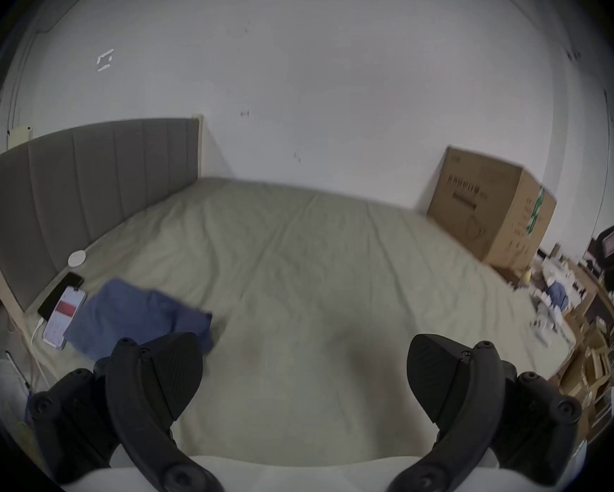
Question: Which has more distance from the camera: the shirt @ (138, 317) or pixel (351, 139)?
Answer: Pixel (351, 139)

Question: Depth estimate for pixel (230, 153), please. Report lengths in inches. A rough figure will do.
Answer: Around 41in

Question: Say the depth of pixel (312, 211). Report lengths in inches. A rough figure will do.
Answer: Around 32in

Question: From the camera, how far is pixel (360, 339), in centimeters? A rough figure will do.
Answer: Around 32cm

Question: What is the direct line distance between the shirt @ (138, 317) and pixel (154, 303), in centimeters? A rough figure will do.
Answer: Around 4cm

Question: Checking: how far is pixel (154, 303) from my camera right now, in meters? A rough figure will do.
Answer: Around 0.28m

